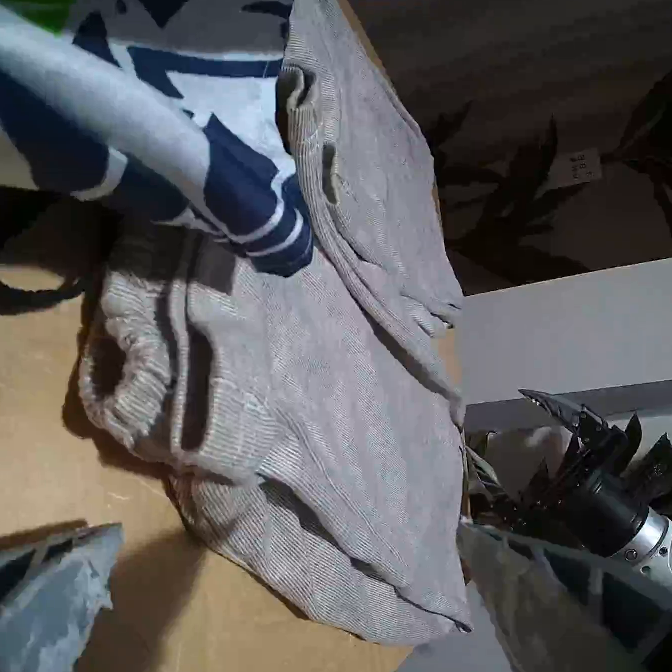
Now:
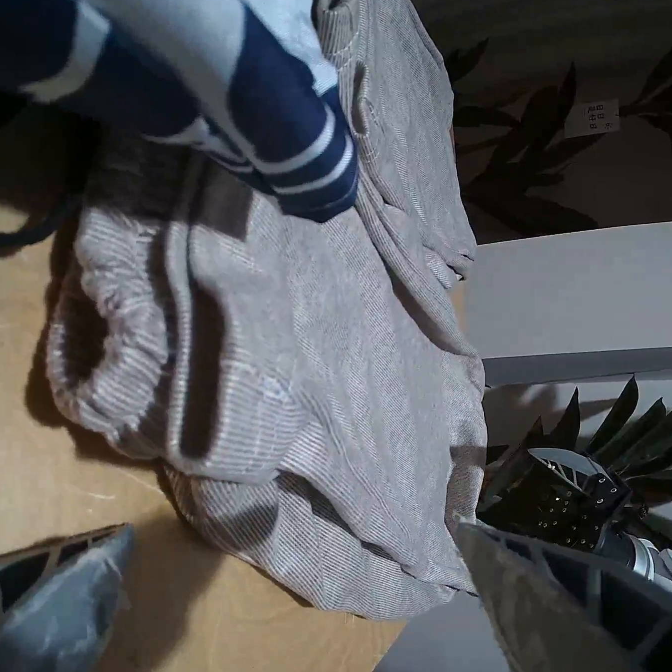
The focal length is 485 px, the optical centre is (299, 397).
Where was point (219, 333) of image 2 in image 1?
[209, 359]
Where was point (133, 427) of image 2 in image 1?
[145, 433]
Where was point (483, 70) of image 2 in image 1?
[467, 131]
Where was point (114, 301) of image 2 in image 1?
[130, 338]
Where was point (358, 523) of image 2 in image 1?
[343, 536]
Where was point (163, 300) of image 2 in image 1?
[167, 339]
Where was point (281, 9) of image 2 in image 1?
[250, 118]
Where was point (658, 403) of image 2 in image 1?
[662, 439]
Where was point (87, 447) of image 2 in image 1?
[108, 456]
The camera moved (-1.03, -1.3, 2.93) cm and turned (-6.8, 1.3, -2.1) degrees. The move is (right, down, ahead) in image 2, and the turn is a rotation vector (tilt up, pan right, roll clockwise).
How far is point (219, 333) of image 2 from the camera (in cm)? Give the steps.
In image 1: (209, 359)
Lens distortion: small
Corrected for the turn = (209, 359) rotated by (6.8, -1.3, 2.1) degrees = (198, 296)
Disparity in y = 296 − 333 = -37 px
Pixels from centre = 296 − 397 = -101 px
Depth = (focal length × move down − pixels from centre × move ahead) / disparity = (485 × (-1.3) − (-101) × 2.93) / (-37) = (-630.5 − (-295.93)) / (-37) = -334.57 / (-37) = 9.0 cm
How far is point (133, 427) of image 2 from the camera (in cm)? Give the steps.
In image 1: (145, 433)
Lens distortion: small
Corrected for the turn = (145, 433) rotated by (6.8, -1.3, 2.1) degrees = (133, 370)
Disparity in y = 370 − 427 = -57 px
Pixels from centre = 370 − 397 = -27 px
Depth = (focal length × move down − pixels from centre × move ahead) / disparity = (485 × (-1.3) − (-27) × 2.93) / (-57) = (-630.5 − (-79.11)) / (-57) = -551.39 / (-57) = 9.7 cm
